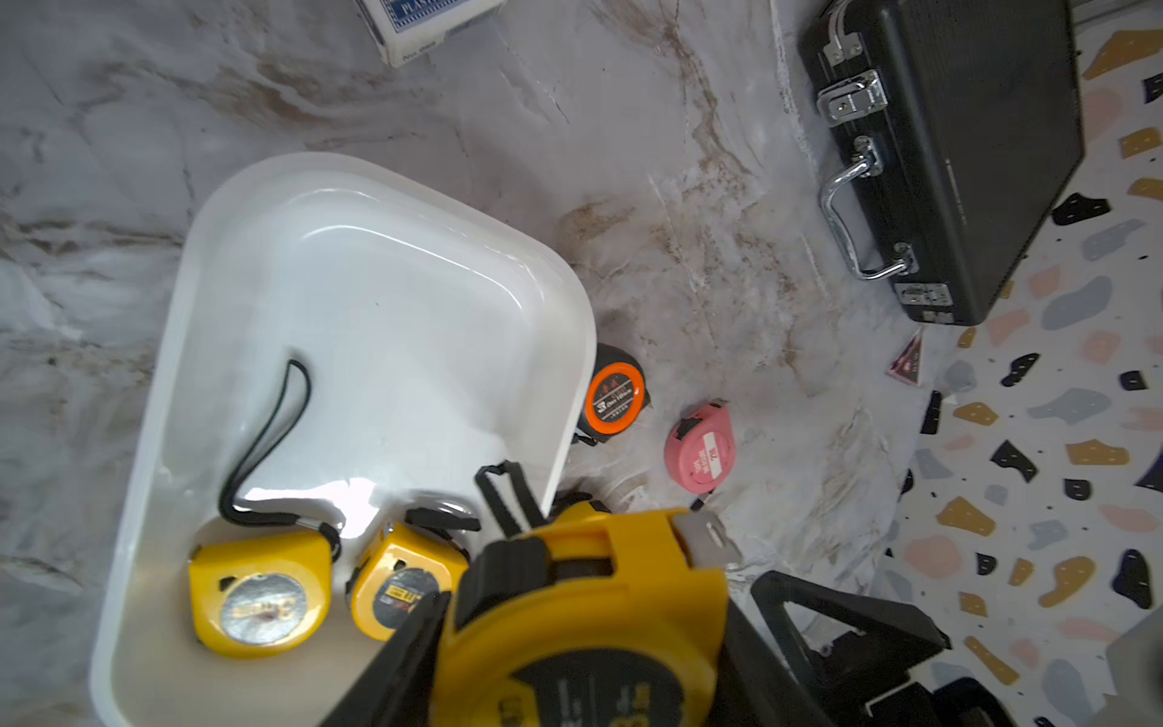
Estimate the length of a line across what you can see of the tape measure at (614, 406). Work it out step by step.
Actual span: about 5.4 cm
Endpoints: (606, 440), (628, 353)
Span in pixels = sqrt((628 - 606)^2 + (440 - 353)^2) = 90 px
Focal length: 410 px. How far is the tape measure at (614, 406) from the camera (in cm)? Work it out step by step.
Depth = focal length * actual span / span in pixels = 410 * 5.4 / 90 = 24.6 cm
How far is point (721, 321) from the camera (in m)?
0.327
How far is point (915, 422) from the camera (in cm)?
48.8
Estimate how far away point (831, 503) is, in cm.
44.9
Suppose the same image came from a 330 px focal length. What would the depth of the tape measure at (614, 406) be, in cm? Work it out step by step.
Depth = focal length * actual span / span in pixels = 330 * 5.4 / 90 = 19.8 cm
